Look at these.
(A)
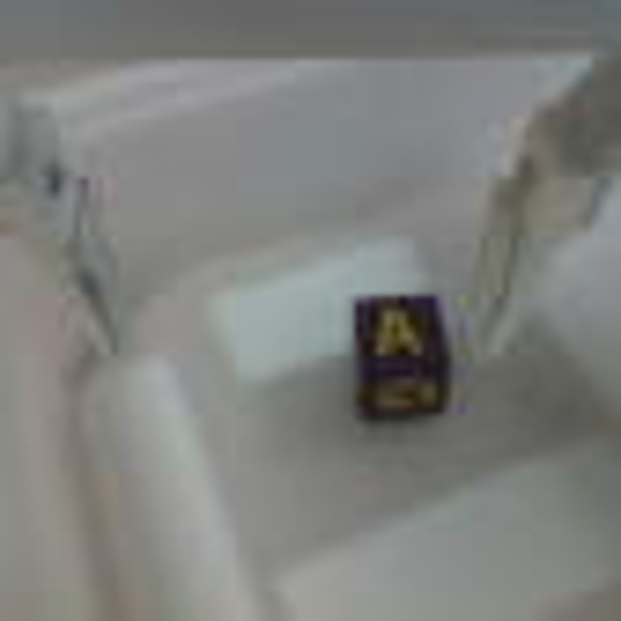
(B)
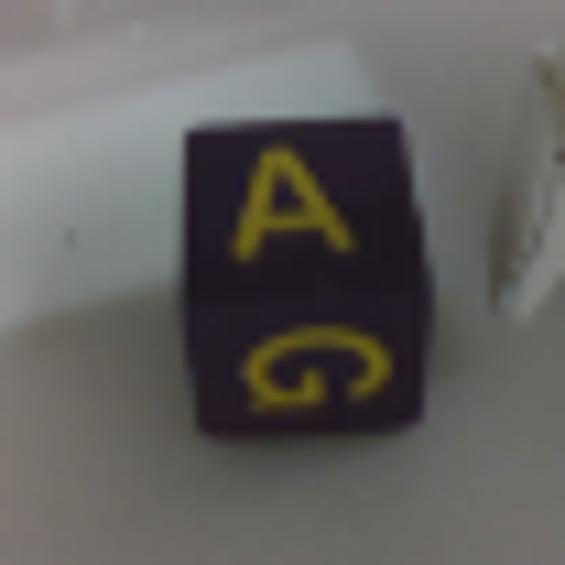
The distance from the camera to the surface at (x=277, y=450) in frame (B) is 17.7 cm.
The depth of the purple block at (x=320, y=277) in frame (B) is 15.5 cm.
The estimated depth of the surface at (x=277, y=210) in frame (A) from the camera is 36.1 cm.
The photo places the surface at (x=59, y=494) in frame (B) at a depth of 17.2 cm.
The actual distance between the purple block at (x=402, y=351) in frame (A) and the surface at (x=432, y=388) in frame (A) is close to 1.9 cm.
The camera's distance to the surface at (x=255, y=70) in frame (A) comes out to 30.7 cm.
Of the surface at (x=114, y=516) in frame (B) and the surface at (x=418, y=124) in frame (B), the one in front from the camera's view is the surface at (x=114, y=516) in frame (B).
